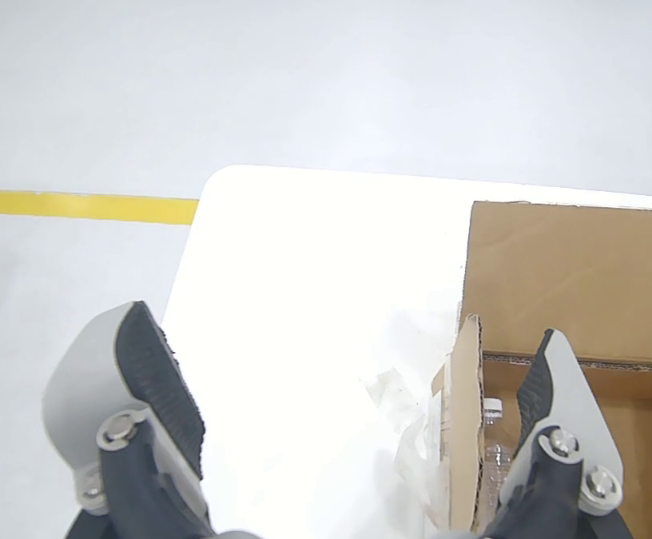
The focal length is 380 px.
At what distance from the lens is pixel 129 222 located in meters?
1.347

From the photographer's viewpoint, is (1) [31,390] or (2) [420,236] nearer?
(2) [420,236]

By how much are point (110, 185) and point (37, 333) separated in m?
0.560

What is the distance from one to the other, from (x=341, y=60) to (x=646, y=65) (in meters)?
1.169

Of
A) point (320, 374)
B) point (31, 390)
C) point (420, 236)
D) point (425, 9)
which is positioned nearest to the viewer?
point (320, 374)

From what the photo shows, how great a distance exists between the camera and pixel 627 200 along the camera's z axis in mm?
515

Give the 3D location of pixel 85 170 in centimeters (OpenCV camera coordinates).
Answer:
(-88.1, -36.0, 146.7)

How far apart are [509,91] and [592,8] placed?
24.62 inches

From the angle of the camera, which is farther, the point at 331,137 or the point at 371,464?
the point at 331,137

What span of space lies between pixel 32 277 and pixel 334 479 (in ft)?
4.427

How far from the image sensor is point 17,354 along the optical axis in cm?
119.4

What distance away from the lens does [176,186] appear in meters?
1.386

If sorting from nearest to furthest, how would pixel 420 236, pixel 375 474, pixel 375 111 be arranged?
pixel 375 474 → pixel 420 236 → pixel 375 111

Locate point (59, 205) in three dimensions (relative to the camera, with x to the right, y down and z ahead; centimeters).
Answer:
(-95.1, -22.9, 141.5)

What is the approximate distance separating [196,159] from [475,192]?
3.744 feet

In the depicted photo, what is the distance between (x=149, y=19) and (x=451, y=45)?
130.5cm

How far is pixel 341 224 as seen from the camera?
0.553 metres

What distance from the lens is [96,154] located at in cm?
149.3

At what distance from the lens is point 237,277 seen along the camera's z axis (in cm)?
53.8

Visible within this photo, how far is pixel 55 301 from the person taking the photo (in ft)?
4.118

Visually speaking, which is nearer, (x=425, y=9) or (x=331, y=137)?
(x=331, y=137)

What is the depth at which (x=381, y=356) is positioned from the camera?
46.8 cm

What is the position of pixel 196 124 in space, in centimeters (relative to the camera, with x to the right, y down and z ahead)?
(-48.1, -53.5, 149.7)
